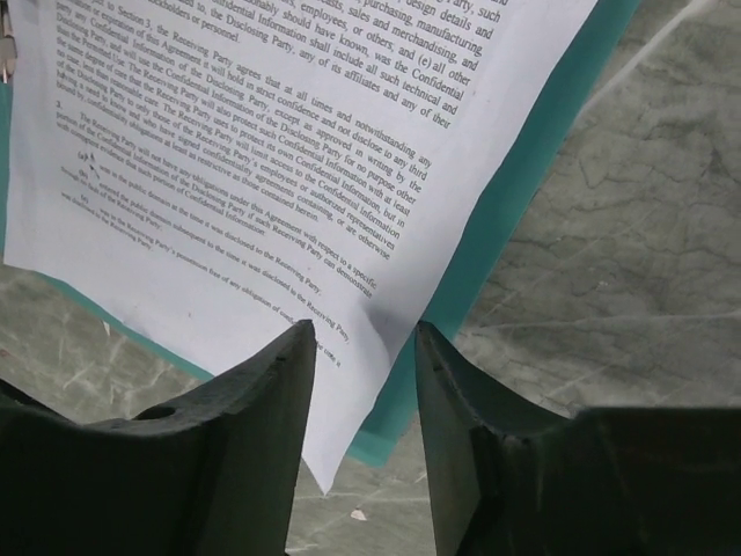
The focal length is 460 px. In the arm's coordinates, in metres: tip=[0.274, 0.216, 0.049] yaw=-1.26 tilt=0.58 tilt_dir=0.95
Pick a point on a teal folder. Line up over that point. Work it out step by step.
Teal folder: at (513, 185)
Where the gripper would land: (393, 295)
Gap right in the image: about 0.038 m
Gap up in the image: about 0.044 m
Image right, in the arm's axes = (cos(yaw), sin(yaw)) = (cos(-1.26), sin(-1.26)) = (0.306, -0.952)
Image up, in the arm's axes = (-sin(yaw), cos(yaw)) = (0.952, 0.306)
Move = gap right * image right + gap up * image up = 0.038 * (0.306, -0.952) + 0.044 * (0.952, 0.306) = (0.054, -0.023) m
New position = tip + move = (0.274, 0.216) + (0.054, -0.023) = (0.328, 0.193) m
Distance to move = sqrt(0.054^2 + (-0.023)^2) = 0.059 m
Lined up to begin with (within 0.02 m)? 0.059 >= 0.02, so no
